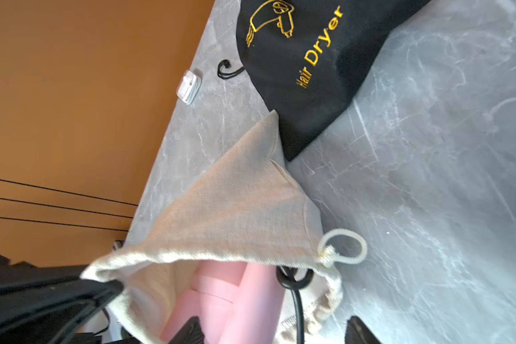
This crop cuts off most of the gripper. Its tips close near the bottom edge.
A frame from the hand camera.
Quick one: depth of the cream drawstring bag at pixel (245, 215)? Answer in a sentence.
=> From the lens, the cream drawstring bag at pixel (245, 215) is about 16.3cm away.
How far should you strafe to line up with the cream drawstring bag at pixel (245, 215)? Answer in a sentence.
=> In the left-right direction, the cream drawstring bag at pixel (245, 215) is displaced from the claw by 2.1cm to the left.
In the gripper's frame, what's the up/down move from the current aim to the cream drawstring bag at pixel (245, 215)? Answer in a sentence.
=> Measured in the wrist cam image, the cream drawstring bag at pixel (245, 215)'s vertical distance from the end effector's aim line is 0.5cm up.
